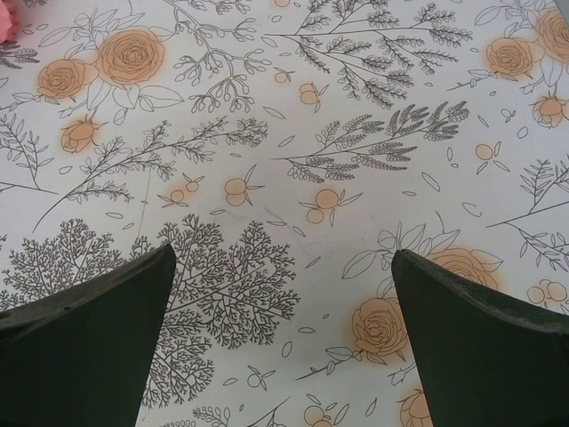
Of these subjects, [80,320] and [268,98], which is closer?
[80,320]

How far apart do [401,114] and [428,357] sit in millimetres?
131

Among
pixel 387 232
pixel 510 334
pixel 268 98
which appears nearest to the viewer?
pixel 510 334

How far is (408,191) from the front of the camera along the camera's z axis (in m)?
0.18

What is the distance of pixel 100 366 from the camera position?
3.64 inches

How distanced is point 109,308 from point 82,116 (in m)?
0.14

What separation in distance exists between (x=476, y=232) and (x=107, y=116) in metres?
0.21

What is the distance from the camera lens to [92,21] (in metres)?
0.21

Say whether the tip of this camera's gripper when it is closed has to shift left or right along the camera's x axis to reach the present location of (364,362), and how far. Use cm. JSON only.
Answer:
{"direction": "right", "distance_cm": 3.7}

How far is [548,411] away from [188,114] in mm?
189

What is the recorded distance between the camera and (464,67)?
202 mm

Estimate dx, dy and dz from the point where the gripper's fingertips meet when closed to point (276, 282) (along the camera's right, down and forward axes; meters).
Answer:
(-0.003, 0.015, 0.020)

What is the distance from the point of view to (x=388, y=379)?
158 mm

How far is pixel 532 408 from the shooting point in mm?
68

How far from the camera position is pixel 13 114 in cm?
19.4

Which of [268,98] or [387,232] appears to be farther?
[268,98]

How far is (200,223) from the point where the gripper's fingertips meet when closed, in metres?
0.05

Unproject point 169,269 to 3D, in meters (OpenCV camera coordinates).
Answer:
(-0.049, 0.024, 0.146)

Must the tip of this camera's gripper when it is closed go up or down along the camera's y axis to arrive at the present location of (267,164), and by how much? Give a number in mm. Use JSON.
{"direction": "up", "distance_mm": 45}

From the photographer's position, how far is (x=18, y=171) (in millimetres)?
185

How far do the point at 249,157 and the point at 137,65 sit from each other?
0.292 ft

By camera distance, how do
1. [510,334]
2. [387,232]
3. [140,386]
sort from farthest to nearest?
[387,232] → [140,386] → [510,334]

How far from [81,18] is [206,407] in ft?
0.76

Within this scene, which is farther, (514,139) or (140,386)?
(514,139)

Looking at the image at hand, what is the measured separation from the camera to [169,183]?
18.3 centimetres

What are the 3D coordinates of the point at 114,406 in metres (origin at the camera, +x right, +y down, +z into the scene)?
(-0.050, 0.056, 0.100)

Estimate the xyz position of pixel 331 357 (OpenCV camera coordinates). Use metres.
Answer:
(0.021, 0.067, 0.161)
